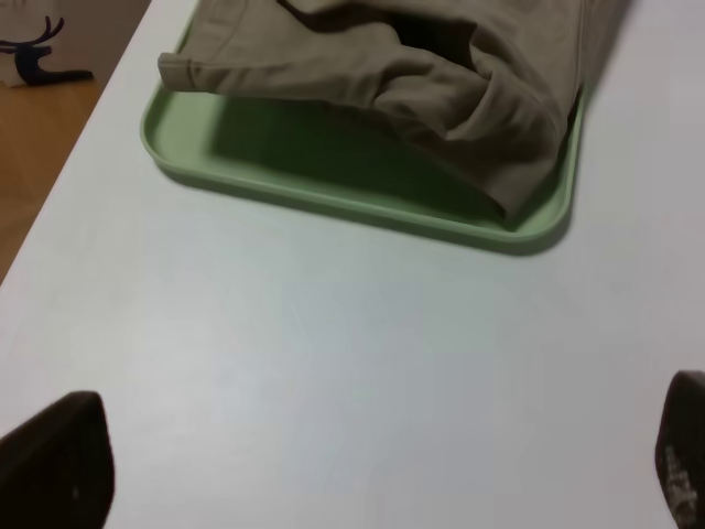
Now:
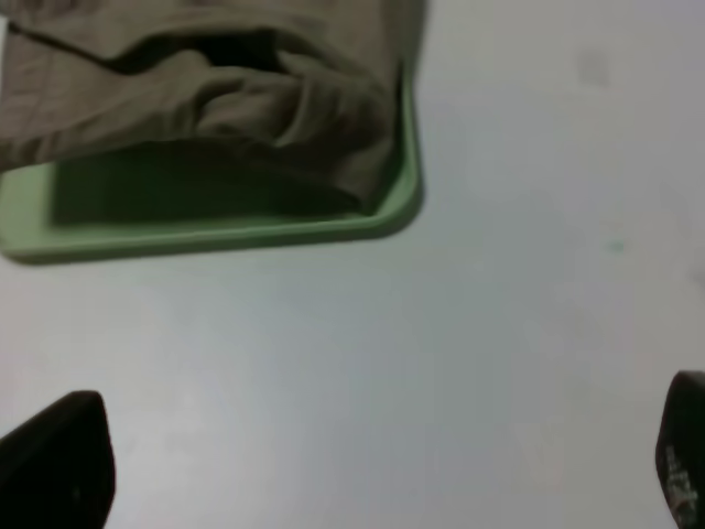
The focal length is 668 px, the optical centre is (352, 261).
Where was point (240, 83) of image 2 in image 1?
[429, 68]
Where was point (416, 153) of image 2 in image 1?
[572, 181]
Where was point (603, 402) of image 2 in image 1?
hidden
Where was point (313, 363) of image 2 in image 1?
[414, 355]
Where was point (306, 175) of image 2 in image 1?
[460, 173]
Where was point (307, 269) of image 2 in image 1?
[432, 264]
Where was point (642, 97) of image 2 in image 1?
out of view
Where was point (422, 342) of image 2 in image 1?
[527, 369]
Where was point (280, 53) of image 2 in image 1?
[472, 48]
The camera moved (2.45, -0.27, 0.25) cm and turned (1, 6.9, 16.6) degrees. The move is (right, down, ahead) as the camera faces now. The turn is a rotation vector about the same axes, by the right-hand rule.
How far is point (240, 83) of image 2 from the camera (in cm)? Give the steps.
Match in image 1: (429, 68)
Lens distortion: small
Without the rotation = (429, 68) rotated by (-1, -6.9, -16.6) degrees = (293, 78)
Parallax in x = 293 - 240 = 53 px
Pixels from centre = 293 - 352 = -59 px
Depth = (focal length * move right - pixels from centre * move ahead) / parallax = (668 * 2.45 - (-59) * 0.25) / 53 = (1636.6 - (-14.75)) / 53 = 1651.35 / 53 = 31.2 cm
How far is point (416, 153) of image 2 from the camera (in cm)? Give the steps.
Match in image 1: (572, 181)
Lens distortion: small
Without the rotation = (572, 181) rotated by (-1, -6.9, -16.6) degrees = (457, 149)
Parallax in x = 457 - 416 = 41 px
Pixels from centre = 457 - 352 = 105 px
Depth = (focal length * move right - pixels from centre * move ahead) / parallax = (668 * 2.45 - 105 * 0.25) / 41 = (1636.6 - 26.25) / 41 = 1610.35 / 41 = 39.3 cm
